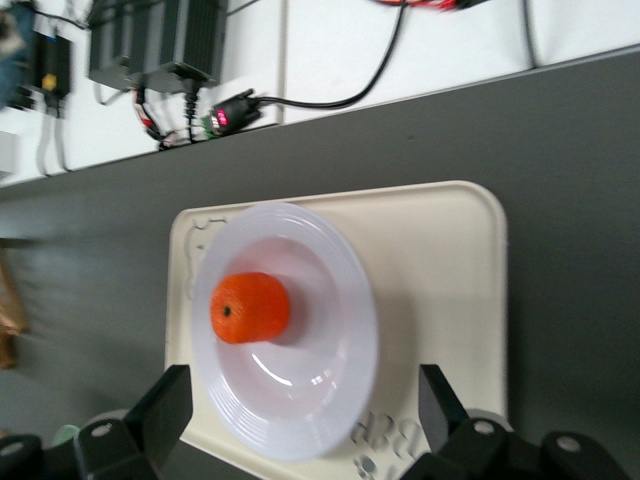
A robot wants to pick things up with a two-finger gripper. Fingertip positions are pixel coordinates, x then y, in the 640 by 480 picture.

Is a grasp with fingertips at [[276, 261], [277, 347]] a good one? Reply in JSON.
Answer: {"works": false, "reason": "slips"}

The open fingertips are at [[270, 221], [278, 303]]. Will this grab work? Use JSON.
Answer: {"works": false, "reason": "slips"}

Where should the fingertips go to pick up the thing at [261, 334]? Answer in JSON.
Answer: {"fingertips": [[247, 268], [254, 349]]}

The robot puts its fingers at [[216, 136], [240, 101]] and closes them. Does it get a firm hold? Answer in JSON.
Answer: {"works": false, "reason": "finger_hits_object"}

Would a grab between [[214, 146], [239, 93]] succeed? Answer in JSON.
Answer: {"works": false, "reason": "slips"}

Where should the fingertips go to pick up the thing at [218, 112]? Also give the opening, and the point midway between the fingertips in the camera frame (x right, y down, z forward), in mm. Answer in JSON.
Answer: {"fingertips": [[223, 94], [229, 146]], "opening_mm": 68, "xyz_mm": [-112, -140, 447]}

